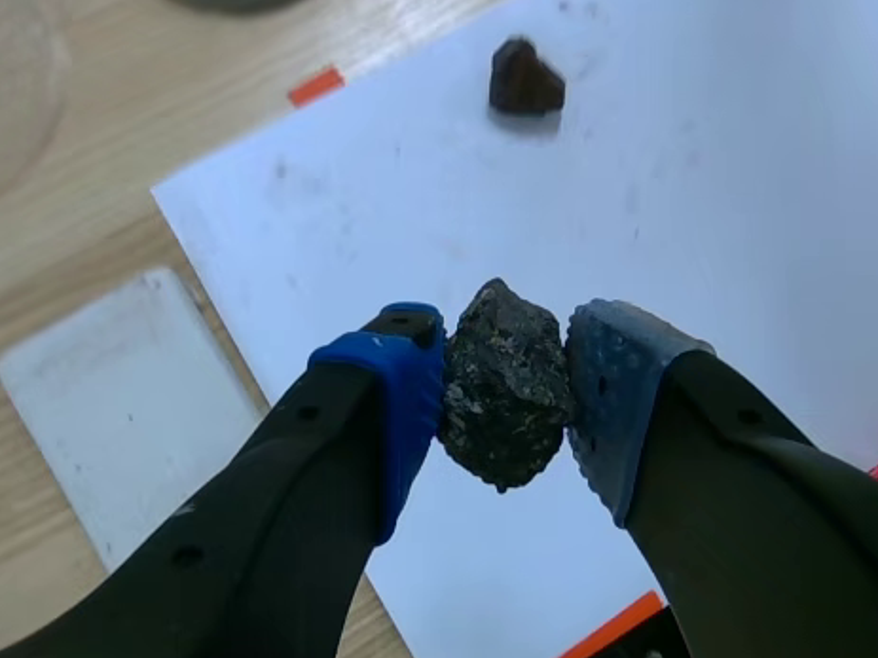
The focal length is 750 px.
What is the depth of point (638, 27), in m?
0.268
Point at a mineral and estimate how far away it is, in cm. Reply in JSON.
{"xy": [503, 372], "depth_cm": 12.8}
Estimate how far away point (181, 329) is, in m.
0.229
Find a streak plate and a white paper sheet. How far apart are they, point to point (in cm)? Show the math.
Streak plate: at (135, 412), depth ≈ 22.6 cm
White paper sheet: at (740, 198), depth ≈ 26.2 cm
Difference across the image ≈ 21.1 cm
Depth difference = 26.2 - 22.6 = 3.6 cm
Distance = √(difference across the image² + depth difference²) = √(21.1² + 3.6²) = 21.4 cm
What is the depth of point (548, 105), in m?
0.255
